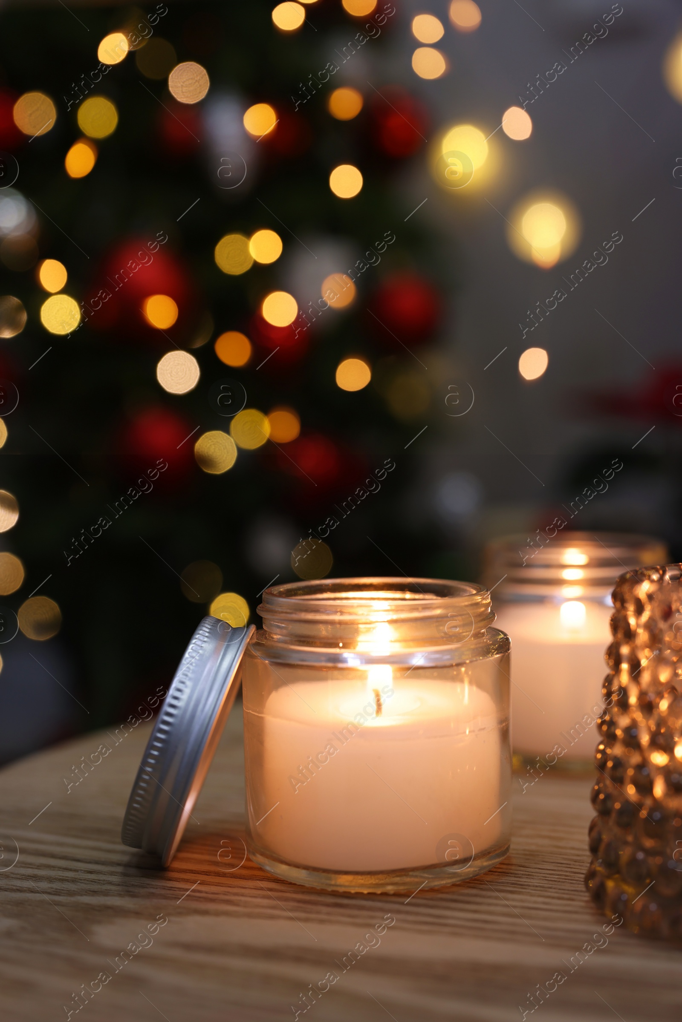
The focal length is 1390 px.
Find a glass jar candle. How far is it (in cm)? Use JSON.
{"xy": [377, 735], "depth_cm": 36.7}
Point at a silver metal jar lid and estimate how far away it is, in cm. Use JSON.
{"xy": [184, 738], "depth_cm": 37.9}
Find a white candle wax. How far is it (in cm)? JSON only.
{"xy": [378, 772], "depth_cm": 36.6}
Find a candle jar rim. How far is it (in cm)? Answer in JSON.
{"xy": [375, 615], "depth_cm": 37.7}
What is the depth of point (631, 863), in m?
0.348
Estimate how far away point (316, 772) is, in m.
0.370
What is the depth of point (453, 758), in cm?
37.2
